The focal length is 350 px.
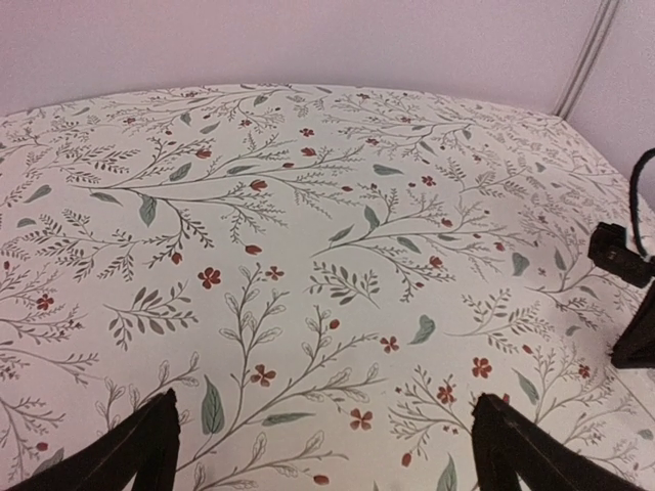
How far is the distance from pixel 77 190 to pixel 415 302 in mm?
310

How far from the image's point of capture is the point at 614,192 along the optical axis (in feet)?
1.435

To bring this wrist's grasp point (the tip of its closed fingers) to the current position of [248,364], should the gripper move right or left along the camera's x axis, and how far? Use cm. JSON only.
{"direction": "left", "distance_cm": 4.6}

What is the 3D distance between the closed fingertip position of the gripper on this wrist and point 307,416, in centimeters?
9.8

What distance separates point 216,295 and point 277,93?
31.4 centimetres

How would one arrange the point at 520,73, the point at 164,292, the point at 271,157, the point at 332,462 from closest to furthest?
the point at 332,462
the point at 164,292
the point at 271,157
the point at 520,73

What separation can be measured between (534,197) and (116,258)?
1.427 feet

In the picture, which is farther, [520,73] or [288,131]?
[520,73]

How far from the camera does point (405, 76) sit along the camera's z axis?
1.691 feet

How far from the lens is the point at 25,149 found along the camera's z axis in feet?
0.979

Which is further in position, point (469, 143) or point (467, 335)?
point (469, 143)

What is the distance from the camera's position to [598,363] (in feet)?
0.727

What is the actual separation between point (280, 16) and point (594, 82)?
0.674 m

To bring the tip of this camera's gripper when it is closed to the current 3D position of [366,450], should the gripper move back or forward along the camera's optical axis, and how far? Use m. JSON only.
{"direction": "forward", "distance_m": 0.076}

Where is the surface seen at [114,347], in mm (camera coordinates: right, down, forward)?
(-132, 66, 184)

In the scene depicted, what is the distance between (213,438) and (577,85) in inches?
34.70

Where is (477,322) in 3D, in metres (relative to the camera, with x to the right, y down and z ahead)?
(0.113, 0.060, 0.238)

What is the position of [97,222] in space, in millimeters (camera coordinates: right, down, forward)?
(-188, -16, 247)

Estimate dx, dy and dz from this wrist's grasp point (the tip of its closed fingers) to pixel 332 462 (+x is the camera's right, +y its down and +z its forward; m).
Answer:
(0.004, 0.068, 0.069)

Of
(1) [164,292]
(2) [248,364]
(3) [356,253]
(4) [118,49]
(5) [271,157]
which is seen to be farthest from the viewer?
(4) [118,49]

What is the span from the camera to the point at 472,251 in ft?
0.945

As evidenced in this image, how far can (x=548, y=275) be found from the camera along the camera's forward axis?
0.926 feet

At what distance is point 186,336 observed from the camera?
200 mm

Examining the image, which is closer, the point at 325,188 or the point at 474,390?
the point at 474,390

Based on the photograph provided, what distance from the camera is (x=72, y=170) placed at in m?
0.285

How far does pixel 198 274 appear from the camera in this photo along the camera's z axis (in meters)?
0.232

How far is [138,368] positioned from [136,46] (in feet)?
1.332
